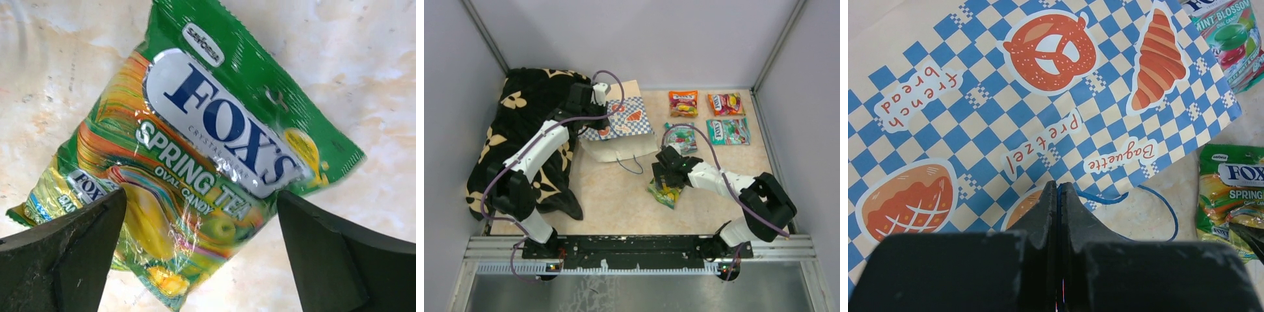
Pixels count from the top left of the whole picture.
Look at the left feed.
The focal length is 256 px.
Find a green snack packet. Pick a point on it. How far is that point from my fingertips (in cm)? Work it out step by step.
Where the fingertips would meet: at (201, 192), depth ≈ 14.9 cm
Green snack packet: at (208, 162), depth ≈ 12.6 cm
Ahead = object depth - fingertip depth = 12.6 - 14.9 = -2.3 cm
Right of the fingertips ≈ 0.4 cm
Down from the fingertips ≈ -1.8 cm
Distance = sqrt(ahead^2 + right^2 + down^2) = sqrt((-2.3)^2 + 0.4^2 + (-1.8)^2) = 2.9 cm
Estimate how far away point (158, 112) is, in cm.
11.8
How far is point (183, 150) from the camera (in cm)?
12.3
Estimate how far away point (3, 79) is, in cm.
14.4
